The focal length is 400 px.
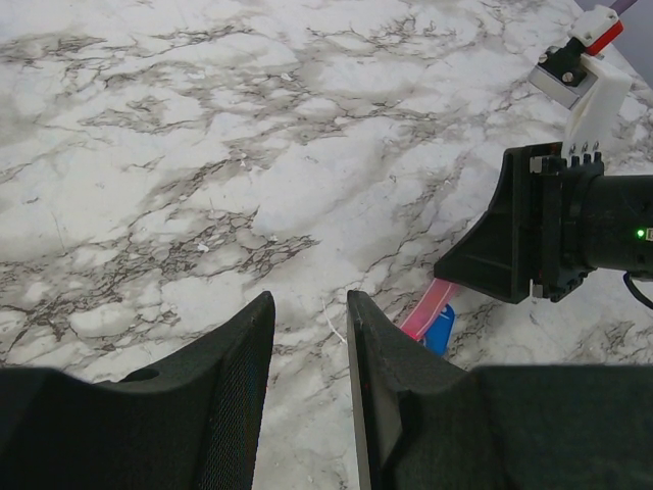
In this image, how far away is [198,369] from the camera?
0.077 m

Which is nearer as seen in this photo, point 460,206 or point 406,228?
point 406,228

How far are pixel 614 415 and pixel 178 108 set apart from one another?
38.8 centimetres

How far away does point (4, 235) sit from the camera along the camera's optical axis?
0.277 m

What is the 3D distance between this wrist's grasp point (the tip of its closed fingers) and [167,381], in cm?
8.5

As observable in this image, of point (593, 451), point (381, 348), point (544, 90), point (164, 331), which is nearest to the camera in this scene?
point (593, 451)

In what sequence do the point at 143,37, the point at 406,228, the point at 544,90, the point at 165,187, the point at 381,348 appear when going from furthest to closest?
the point at 143,37
the point at 406,228
the point at 165,187
the point at 544,90
the point at 381,348

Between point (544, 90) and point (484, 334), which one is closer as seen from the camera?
point (544, 90)

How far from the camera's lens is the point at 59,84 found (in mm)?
339

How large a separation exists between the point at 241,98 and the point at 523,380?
39.2cm

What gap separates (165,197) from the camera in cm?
31.7

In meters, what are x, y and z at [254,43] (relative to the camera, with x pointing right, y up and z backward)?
(-0.079, 0.216, -0.414)

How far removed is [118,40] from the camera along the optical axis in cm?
37.5

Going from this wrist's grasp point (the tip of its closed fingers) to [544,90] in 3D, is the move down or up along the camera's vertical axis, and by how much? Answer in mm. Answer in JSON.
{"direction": "up", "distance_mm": 116}

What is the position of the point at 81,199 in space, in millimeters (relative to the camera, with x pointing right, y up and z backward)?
(-189, 39, -301)

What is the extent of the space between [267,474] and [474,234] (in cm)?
21.2

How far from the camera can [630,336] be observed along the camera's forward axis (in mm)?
366

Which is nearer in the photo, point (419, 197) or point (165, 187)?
point (165, 187)

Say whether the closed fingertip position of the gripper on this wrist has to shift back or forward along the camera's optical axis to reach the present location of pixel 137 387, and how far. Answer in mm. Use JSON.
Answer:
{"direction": "back", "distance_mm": 86}

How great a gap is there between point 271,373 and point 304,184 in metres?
0.163

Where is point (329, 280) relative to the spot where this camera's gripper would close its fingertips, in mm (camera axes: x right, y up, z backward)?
(6, -5, -171)

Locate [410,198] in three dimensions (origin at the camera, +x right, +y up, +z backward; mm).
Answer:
(75, 48, -374)

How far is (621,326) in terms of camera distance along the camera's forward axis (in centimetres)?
36.9

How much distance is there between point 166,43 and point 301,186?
20.1cm

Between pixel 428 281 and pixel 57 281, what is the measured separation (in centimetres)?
27.9

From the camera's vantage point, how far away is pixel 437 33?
496 millimetres

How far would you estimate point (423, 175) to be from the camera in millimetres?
390
